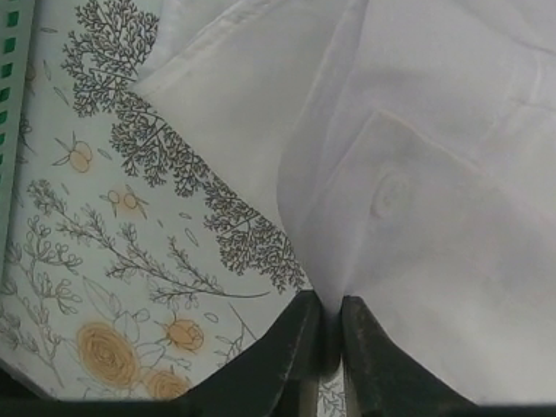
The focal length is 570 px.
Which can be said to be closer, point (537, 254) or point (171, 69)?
point (537, 254)

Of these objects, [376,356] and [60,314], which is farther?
[60,314]

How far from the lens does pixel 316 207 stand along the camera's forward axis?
209 millimetres

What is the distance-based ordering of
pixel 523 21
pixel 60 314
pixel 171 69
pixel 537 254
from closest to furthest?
pixel 523 21 → pixel 537 254 → pixel 171 69 → pixel 60 314

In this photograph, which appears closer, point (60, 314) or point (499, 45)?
point (499, 45)

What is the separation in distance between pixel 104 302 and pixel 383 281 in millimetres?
149

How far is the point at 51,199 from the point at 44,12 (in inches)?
3.33

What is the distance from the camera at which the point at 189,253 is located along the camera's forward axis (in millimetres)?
256

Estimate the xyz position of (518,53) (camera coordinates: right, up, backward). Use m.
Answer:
(0.076, 0.049, -0.175)

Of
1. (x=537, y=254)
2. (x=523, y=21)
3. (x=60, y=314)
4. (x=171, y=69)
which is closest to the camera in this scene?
(x=523, y=21)

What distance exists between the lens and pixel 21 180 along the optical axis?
0.287 m

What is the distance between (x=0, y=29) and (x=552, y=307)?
22.6cm

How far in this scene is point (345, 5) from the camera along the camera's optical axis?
0.639 ft

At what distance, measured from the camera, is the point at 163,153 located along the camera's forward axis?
24.5 centimetres

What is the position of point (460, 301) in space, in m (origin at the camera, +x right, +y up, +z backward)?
(0.069, -0.035, -0.210)

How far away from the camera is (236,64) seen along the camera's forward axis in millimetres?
213

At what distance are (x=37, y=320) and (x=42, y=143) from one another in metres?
0.103

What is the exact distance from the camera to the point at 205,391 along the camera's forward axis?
0.275 ft

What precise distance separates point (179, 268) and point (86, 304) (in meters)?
0.066

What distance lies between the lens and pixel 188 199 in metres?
0.246

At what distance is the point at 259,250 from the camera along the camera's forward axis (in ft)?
0.783

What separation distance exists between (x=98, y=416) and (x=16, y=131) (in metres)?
0.254

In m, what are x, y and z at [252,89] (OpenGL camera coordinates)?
(-0.009, 0.044, -0.216)
